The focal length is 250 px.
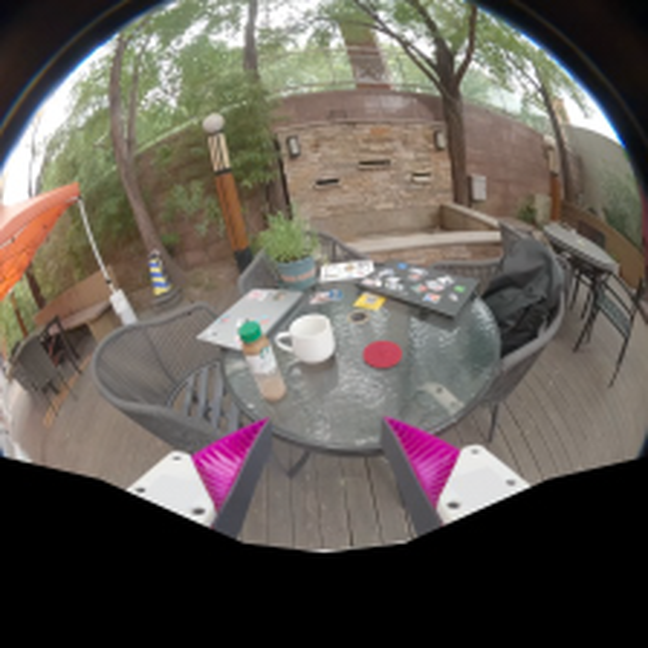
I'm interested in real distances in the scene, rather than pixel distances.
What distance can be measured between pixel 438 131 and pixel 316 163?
2.066 meters

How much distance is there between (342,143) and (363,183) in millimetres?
671

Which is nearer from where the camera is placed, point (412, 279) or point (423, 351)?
point (423, 351)

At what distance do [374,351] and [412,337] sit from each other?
11.0cm

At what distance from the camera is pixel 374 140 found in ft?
9.191

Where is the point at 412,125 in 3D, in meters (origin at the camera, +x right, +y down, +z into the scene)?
(1.300, -2.913, 2.694)

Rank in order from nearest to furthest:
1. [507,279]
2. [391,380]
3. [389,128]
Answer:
1. [391,380]
2. [507,279]
3. [389,128]

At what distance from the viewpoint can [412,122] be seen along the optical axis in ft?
8.751

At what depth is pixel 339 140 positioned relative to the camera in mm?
2752

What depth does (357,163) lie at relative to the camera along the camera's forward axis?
2982 millimetres

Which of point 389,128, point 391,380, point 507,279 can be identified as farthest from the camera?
point 389,128

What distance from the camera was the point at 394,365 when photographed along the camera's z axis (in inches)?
21.31

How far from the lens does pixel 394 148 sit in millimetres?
2906

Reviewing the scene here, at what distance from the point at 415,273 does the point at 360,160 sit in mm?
2967

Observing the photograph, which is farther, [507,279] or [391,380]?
[507,279]

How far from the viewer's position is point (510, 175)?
318.7cm

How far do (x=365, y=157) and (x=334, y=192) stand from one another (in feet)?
2.305

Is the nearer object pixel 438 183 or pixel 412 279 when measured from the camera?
pixel 412 279

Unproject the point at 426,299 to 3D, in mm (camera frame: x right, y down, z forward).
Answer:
(302, -70, 704)

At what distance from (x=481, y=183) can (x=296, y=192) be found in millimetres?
3218

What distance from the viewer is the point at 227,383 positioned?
1.871 feet

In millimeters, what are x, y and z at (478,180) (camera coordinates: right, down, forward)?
(2687, -2472, 3247)

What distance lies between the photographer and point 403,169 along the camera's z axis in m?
3.104
